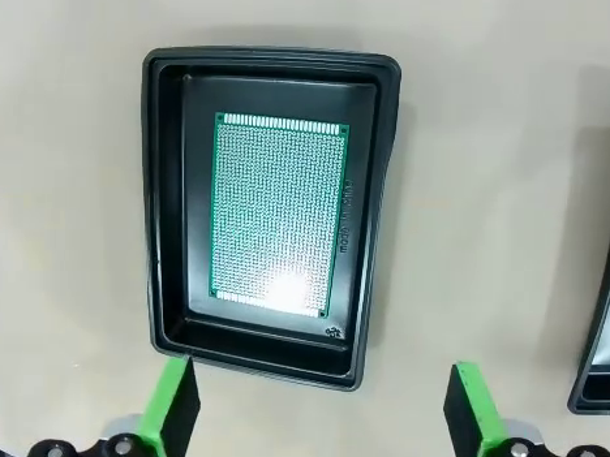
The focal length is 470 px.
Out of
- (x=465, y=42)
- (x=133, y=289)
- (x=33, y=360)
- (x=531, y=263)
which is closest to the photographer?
(x=465, y=42)

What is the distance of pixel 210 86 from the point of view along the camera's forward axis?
10.30 inches

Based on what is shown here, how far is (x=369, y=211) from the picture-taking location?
234 millimetres

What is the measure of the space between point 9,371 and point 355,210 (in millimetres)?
372

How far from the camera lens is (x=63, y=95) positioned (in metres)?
0.285

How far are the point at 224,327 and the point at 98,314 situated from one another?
4.24 inches

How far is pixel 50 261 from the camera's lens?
325mm

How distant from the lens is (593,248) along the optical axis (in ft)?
0.790

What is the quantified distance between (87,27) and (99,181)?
106mm

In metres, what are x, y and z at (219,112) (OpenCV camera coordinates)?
(-0.050, -0.068, 0.265)

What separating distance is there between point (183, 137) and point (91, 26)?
0.105 m

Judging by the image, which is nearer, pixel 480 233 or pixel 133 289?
pixel 480 233

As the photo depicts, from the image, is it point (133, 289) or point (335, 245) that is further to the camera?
point (133, 289)

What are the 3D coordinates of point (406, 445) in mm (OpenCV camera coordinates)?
(72, 157, 304)

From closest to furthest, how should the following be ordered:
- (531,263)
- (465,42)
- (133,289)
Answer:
(465,42) → (531,263) → (133,289)

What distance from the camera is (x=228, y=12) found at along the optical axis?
0.249 meters

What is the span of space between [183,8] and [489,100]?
0.186 meters

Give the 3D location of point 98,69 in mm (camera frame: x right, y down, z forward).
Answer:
(-137, -106, 275)

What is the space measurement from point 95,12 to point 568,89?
29.6 centimetres

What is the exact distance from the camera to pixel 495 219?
250 mm

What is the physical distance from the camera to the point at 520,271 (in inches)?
10.02

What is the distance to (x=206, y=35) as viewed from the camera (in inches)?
10.05

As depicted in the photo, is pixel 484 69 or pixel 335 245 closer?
pixel 484 69
